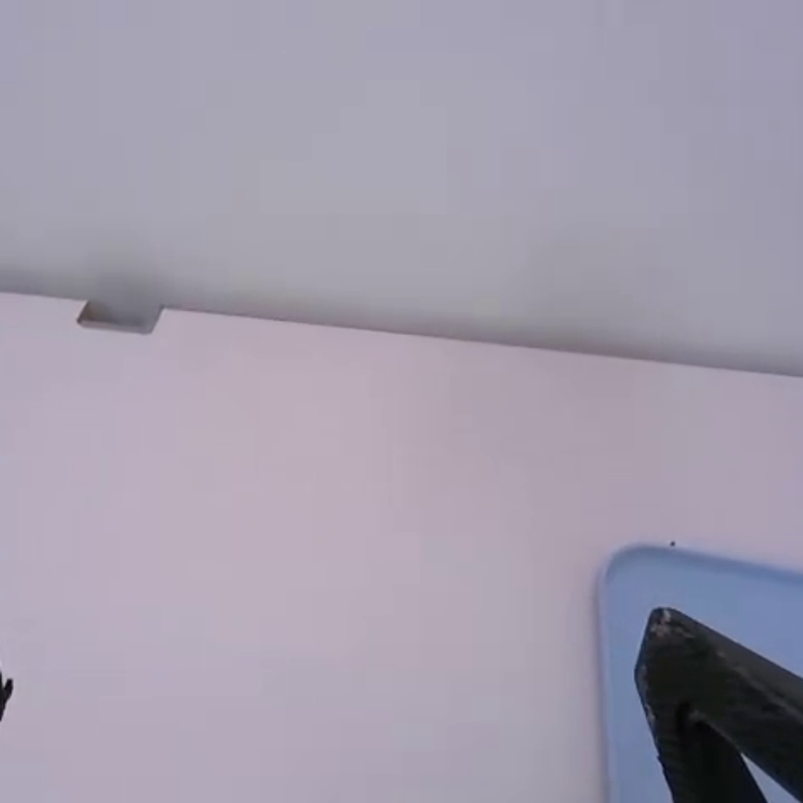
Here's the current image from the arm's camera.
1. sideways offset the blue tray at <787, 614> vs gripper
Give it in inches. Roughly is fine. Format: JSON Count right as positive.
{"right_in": 11}
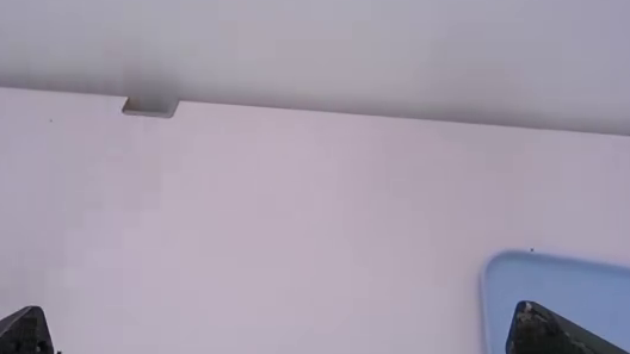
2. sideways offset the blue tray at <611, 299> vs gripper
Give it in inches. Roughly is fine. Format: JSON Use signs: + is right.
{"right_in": 11}
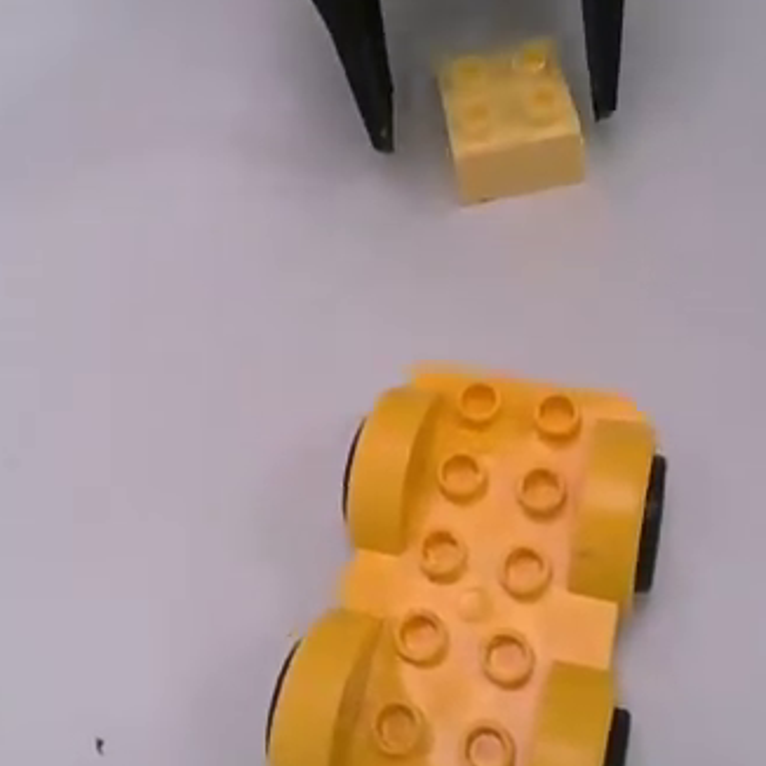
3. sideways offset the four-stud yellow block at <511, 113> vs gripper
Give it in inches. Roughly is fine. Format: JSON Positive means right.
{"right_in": 1}
